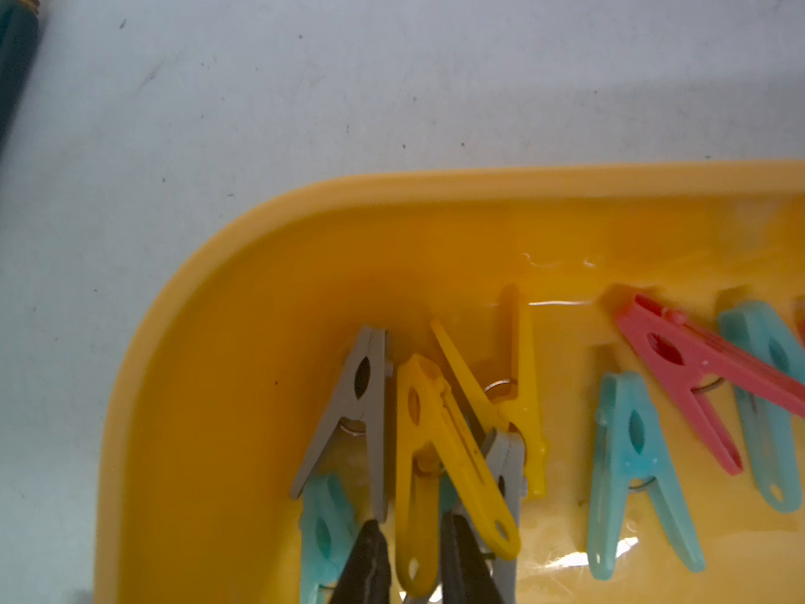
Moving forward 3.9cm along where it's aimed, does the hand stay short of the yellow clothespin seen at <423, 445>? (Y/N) N.
